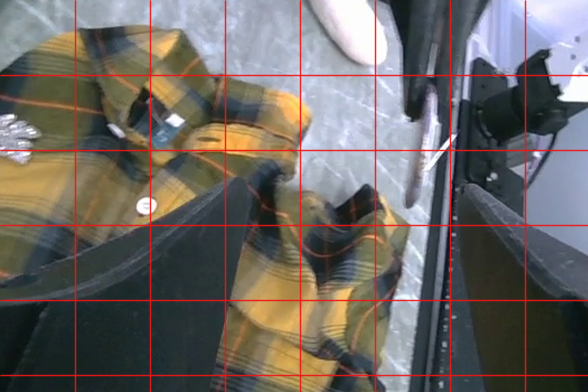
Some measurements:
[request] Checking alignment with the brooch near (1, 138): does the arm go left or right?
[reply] left
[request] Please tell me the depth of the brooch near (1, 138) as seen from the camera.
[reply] 34.0 centimeters
